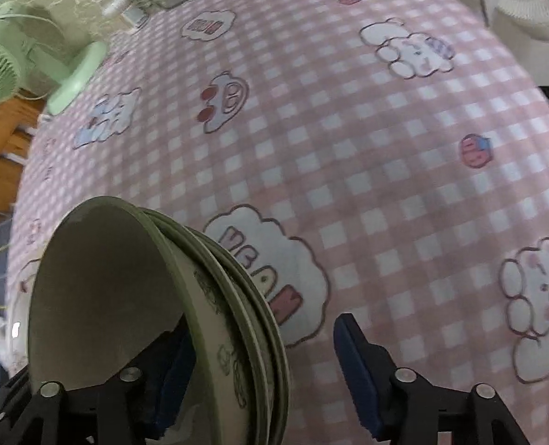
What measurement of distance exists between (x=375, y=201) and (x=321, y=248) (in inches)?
1.62

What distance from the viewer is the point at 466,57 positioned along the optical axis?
15.8cm

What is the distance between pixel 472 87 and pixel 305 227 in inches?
6.28

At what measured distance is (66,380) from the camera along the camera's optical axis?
0.102 m

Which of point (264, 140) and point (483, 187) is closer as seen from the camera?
point (483, 187)

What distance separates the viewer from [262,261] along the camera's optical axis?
169 millimetres

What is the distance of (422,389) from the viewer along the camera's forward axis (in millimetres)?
61

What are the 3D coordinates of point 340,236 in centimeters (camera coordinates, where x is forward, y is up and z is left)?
(15.7, -0.8, -3.7)

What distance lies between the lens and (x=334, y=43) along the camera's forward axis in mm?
203

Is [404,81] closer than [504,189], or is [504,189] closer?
[504,189]

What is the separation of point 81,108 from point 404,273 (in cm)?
47.4

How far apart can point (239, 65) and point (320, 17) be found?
0.307 feet

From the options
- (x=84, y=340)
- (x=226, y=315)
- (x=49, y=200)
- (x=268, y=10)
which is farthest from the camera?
(x=49, y=200)

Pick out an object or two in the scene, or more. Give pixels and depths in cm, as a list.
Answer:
- bowl (98, 299): 11.7 cm

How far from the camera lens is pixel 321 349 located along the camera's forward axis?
14.2 centimetres

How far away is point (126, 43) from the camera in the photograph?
365 millimetres

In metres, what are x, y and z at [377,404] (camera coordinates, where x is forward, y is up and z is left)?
(0.061, -0.048, -0.028)

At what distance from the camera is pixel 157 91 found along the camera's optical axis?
268 millimetres
